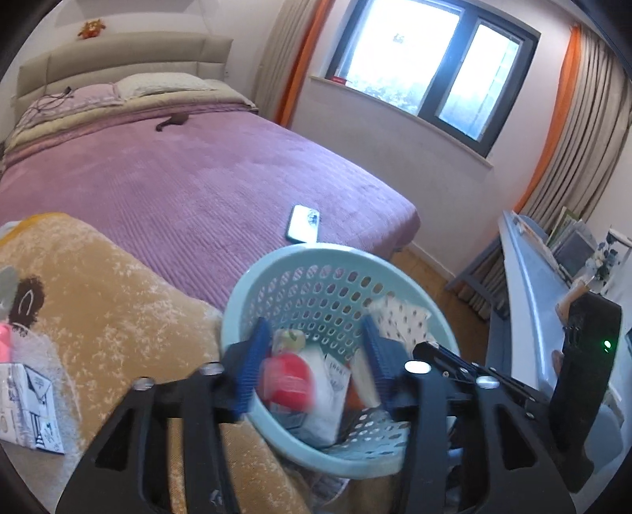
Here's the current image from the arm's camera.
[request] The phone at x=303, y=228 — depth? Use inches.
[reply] approx. 23.9 inches
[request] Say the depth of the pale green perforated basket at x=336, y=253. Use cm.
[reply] approx. 30.4 centimetres
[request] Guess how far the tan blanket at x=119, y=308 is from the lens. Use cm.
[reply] approx. 13.0 centimetres
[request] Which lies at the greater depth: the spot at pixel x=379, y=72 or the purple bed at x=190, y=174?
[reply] the spot at pixel x=379, y=72
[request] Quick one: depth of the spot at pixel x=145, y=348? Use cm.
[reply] approx. 12.3 centimetres
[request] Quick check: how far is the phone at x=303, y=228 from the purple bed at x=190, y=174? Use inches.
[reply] approx. 15.7 inches
